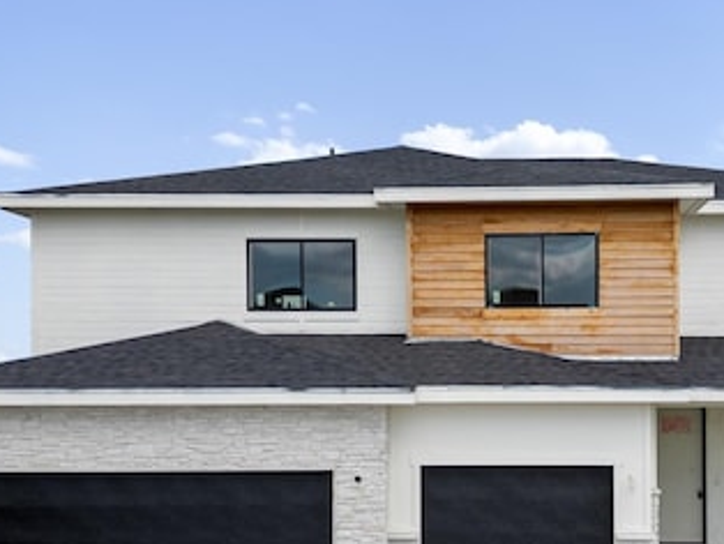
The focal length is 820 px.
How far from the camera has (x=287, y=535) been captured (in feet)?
36.0

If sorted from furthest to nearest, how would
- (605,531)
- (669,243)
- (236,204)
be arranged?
(236,204)
(669,243)
(605,531)

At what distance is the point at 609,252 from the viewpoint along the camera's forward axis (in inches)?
509

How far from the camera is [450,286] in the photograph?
531 inches

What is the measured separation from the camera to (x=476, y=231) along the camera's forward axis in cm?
1349

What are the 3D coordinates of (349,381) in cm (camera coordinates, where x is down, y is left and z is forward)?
(146, 16, 1092)

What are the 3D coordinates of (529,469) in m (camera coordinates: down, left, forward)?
(2.73, -2.32, 10.98)

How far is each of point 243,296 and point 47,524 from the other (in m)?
5.29

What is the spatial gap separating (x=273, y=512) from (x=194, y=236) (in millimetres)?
6197

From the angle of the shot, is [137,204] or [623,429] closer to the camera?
[623,429]

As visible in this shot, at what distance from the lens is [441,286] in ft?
44.3

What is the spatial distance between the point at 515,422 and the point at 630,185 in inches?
172

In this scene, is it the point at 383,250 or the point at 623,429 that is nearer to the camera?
the point at 623,429

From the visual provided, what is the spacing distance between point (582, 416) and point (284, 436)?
4.08 m

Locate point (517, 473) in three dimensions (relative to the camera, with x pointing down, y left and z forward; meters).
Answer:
(2.80, -2.16, 11.00)

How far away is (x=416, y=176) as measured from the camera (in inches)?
629

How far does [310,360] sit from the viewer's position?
1170 centimetres

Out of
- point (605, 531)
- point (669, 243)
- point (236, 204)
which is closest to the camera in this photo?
point (605, 531)

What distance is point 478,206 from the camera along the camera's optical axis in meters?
13.5

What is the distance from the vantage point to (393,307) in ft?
48.3

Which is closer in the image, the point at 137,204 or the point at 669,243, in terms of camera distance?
the point at 669,243

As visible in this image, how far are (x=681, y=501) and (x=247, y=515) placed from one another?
25.0 ft

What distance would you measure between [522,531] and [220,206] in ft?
25.9
